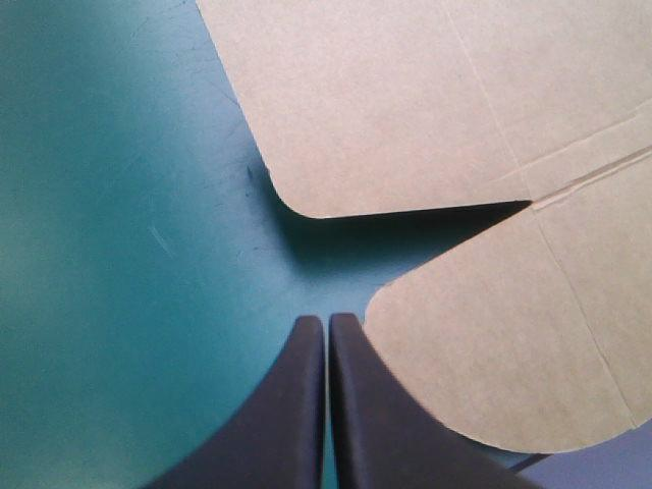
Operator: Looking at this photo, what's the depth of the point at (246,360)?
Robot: 9.1 inches.
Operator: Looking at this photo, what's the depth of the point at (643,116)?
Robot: 10.3 inches.
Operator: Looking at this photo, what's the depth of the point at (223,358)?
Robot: 9.1 inches.
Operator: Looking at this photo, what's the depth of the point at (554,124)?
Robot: 10.1 inches.
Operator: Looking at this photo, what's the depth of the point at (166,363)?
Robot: 9.0 inches.
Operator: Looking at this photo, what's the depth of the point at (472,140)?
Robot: 9.8 inches.
